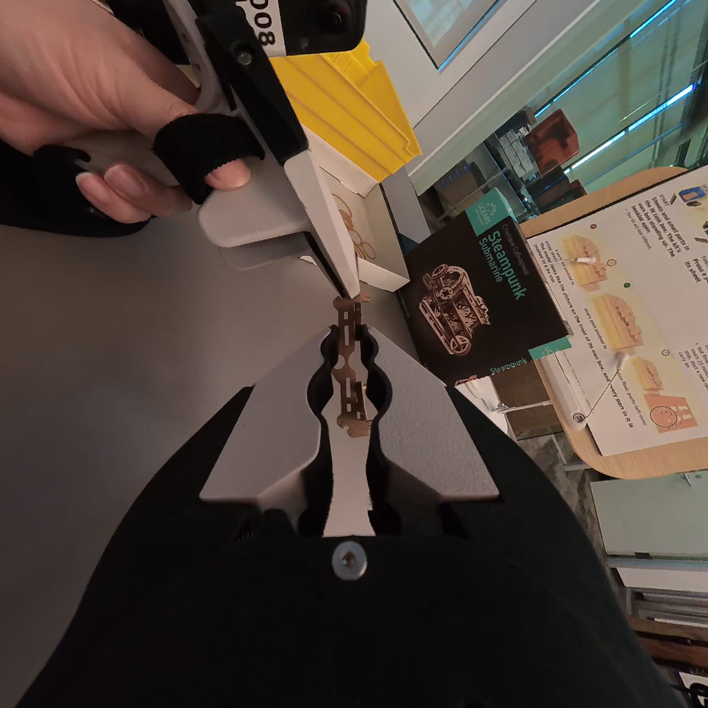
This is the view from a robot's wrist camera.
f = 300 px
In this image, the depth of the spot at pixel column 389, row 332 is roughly 0.390 meters.
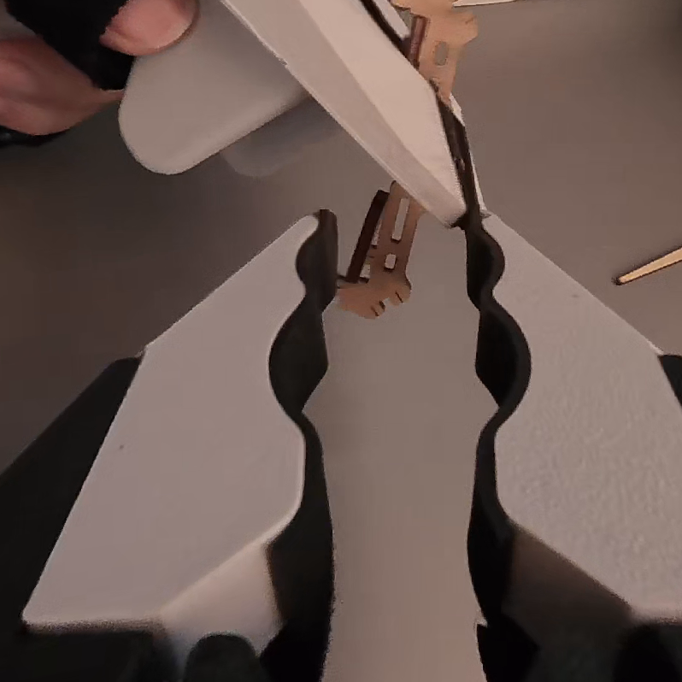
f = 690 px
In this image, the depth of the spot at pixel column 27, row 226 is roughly 0.231 meters.
